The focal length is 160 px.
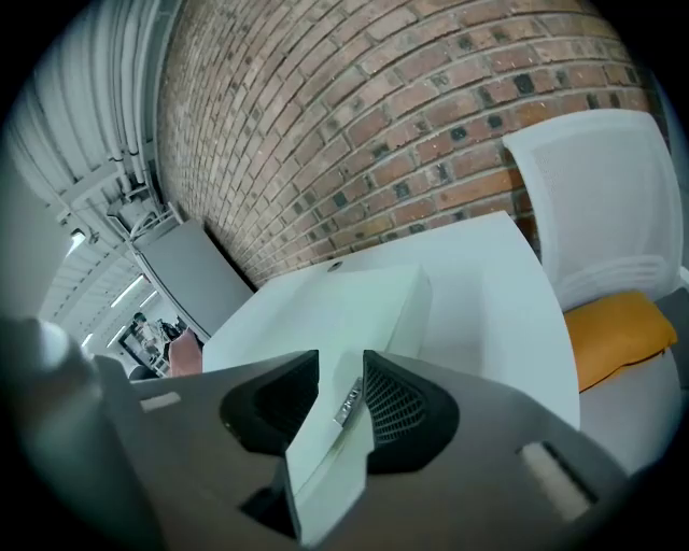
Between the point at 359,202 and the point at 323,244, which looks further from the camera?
the point at 323,244

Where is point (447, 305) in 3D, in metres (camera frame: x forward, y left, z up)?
(0.196, -0.140, -0.043)

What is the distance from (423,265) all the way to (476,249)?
0.323ft

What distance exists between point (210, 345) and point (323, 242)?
0.781 meters

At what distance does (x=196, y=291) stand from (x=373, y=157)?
1.373 metres

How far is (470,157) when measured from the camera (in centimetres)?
24.7

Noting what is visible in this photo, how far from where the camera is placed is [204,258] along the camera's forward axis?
40.36 inches

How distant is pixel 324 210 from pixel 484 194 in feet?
1.498

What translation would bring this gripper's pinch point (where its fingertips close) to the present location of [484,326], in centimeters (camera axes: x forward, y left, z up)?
(3.4, -16.3, -0.6)

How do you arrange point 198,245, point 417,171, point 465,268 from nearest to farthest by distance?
point 465,268
point 417,171
point 198,245

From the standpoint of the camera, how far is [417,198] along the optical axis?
36.7cm

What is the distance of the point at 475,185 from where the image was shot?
10.96 inches

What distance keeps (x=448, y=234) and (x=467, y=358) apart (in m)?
0.271

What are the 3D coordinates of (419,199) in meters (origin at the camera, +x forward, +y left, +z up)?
(0.365, -0.190, 0.184)

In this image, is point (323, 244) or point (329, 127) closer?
point (329, 127)

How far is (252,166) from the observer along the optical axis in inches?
20.81

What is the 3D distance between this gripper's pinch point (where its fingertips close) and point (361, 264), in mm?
353

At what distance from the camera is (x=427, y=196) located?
1.147 ft

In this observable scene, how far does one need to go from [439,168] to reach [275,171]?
522 millimetres

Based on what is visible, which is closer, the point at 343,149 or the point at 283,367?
the point at 283,367

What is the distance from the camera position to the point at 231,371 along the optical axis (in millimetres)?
64

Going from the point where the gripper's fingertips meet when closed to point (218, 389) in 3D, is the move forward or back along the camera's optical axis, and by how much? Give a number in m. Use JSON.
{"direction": "back", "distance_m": 0.059}

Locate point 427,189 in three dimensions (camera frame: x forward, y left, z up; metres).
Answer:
(0.340, -0.203, 0.200)

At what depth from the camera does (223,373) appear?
0.060 meters

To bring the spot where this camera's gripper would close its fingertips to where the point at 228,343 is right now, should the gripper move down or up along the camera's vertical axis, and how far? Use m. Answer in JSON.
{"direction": "down", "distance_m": 0.229}

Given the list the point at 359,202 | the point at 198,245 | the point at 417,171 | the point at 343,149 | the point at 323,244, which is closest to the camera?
the point at 417,171

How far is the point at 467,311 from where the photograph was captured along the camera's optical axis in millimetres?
169
